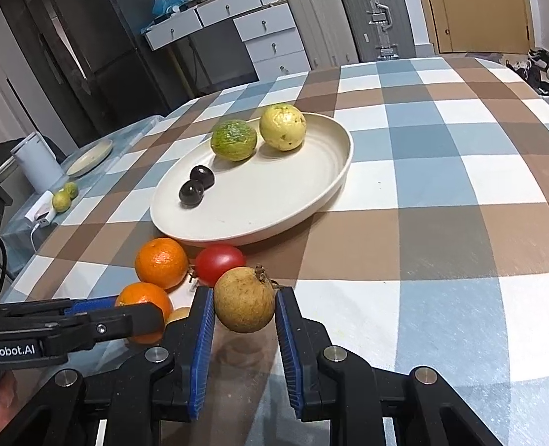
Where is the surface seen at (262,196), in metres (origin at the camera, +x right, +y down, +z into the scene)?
(-0.010, -0.024, 0.270)

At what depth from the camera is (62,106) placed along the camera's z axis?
7.788ft

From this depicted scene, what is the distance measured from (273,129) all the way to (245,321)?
0.218 m

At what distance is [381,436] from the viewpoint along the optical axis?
0.046m

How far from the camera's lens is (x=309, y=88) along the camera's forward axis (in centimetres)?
46.1

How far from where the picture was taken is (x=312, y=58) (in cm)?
170.3

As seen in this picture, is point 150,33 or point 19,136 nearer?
point 150,33

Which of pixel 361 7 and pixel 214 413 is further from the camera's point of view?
pixel 361 7

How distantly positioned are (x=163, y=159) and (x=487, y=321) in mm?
435

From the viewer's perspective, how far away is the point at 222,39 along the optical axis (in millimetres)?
2035

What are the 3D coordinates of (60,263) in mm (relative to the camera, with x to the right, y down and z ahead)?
(-257, 50, 298)

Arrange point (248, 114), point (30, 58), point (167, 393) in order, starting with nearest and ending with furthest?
1. point (167, 393)
2. point (248, 114)
3. point (30, 58)

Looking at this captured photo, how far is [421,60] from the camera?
1.424 feet

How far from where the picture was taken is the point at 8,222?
92.3 cm

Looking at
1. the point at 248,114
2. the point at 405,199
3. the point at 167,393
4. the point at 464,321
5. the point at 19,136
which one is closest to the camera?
the point at 167,393

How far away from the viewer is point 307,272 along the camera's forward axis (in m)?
0.196

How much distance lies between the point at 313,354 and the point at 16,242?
1148 mm

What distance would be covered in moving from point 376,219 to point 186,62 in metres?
2.452

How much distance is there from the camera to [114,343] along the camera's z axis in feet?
0.629

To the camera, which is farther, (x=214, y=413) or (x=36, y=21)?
(x=36, y=21)

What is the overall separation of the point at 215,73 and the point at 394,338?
2.538 metres

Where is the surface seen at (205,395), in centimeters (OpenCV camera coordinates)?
(-3.7, 9.8, 14.8)

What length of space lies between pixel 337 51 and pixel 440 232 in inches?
71.34
